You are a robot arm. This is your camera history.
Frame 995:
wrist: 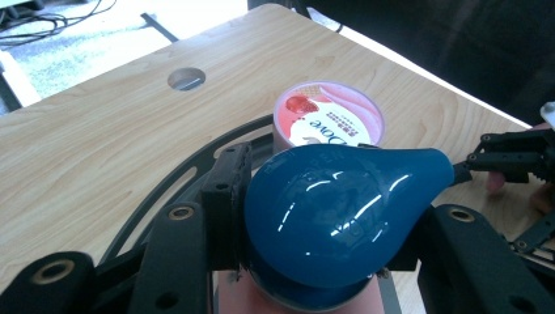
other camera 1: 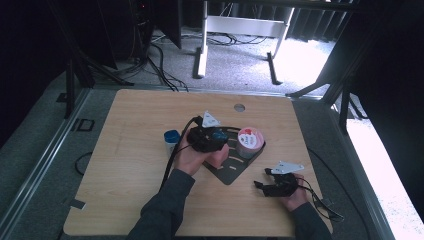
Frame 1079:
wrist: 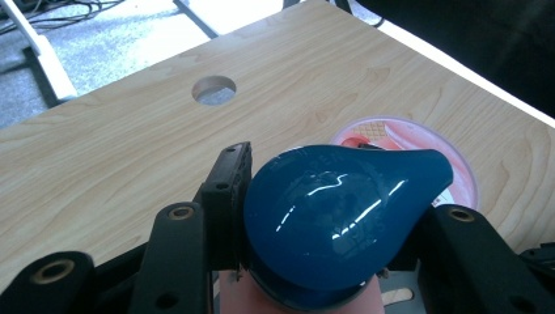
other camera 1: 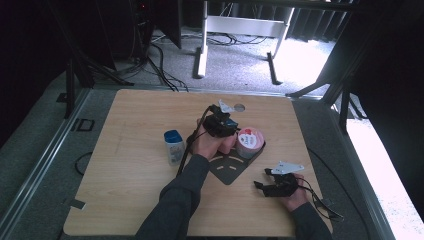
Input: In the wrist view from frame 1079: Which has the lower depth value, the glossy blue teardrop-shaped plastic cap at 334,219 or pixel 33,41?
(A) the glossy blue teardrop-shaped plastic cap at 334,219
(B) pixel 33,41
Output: (A) the glossy blue teardrop-shaped plastic cap at 334,219
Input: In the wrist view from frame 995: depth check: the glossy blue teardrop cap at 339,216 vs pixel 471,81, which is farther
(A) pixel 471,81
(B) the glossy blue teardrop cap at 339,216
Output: (A) pixel 471,81
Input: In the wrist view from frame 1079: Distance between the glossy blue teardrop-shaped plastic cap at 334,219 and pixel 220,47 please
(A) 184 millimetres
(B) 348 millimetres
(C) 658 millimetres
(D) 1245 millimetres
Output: (B) 348 millimetres
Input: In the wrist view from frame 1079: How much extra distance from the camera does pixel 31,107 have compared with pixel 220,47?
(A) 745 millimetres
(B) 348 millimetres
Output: (A) 745 millimetres
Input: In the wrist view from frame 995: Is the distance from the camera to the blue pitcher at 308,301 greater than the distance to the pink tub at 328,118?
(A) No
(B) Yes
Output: (A) No
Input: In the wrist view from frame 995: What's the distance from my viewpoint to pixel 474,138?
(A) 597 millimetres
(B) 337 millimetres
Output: (B) 337 millimetres
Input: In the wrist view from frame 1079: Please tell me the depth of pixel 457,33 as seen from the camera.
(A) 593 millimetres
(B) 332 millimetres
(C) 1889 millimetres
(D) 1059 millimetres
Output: (D) 1059 millimetres
